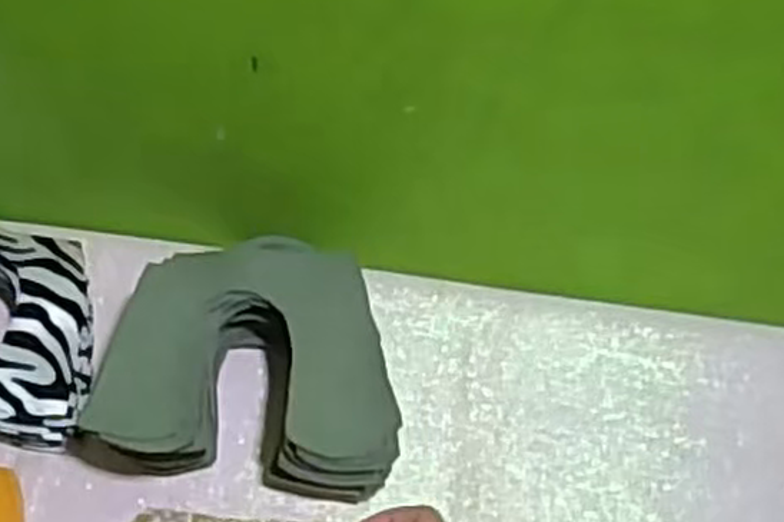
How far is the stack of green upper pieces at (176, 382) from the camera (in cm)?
62.7
